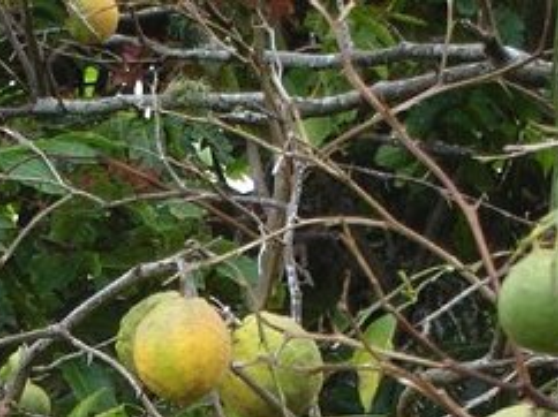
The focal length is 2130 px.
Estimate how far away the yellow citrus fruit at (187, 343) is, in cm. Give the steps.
Edges: (181, 295), (181, 404)
Physical span ≈ 10.1 cm
Apparent span = 404 - 295 = 109 px
Distance = focal length * physical span / apparent span = 2130 * 10.1 / 109 = 197.4 cm
